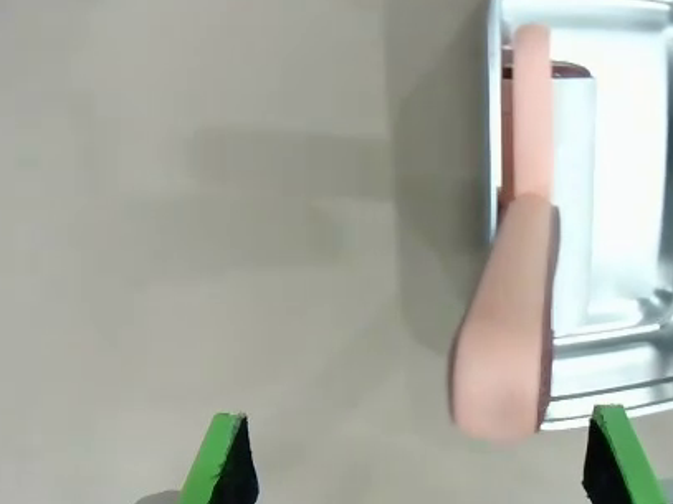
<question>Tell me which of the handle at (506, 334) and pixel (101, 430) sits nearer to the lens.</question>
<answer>the handle at (506, 334)</answer>
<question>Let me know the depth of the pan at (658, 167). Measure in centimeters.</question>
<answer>about 24.6 cm</answer>
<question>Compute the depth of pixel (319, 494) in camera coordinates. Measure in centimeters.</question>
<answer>about 29.5 cm</answer>
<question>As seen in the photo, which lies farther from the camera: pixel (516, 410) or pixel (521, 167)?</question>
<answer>pixel (521, 167)</answer>
